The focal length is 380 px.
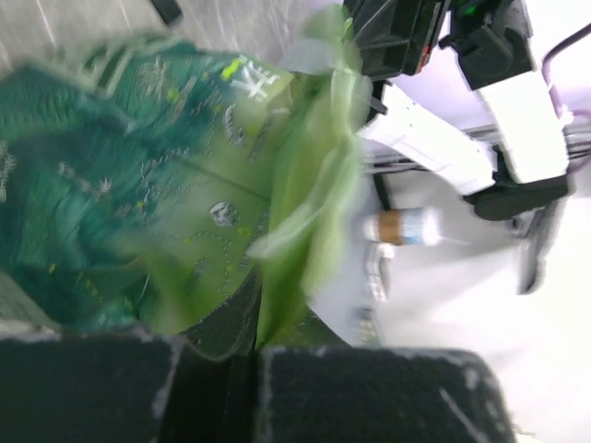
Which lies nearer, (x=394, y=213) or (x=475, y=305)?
(x=394, y=213)

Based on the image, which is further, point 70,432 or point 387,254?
point 387,254

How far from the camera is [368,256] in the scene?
0.872 metres

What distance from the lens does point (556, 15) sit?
2.027ft

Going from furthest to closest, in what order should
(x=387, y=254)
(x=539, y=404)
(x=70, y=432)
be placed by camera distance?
(x=539, y=404) > (x=387, y=254) > (x=70, y=432)

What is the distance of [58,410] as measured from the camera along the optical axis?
0.030 m

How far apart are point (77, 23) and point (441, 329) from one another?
129.0cm

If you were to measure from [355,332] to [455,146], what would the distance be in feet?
1.444

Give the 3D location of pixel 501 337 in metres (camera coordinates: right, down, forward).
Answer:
(0.628, 0.356, 1.170)

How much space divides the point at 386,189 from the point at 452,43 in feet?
1.990

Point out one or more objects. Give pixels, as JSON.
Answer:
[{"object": "pale green film", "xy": [298, 212]}]

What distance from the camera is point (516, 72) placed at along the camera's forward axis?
365 millimetres

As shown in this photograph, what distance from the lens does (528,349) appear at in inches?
44.68

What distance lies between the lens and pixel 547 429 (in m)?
1.310

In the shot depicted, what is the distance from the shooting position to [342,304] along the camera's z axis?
0.724 m

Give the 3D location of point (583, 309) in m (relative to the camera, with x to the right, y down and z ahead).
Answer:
(0.740, 0.226, 0.987)

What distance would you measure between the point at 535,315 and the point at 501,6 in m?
0.993

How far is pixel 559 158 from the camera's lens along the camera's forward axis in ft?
1.491
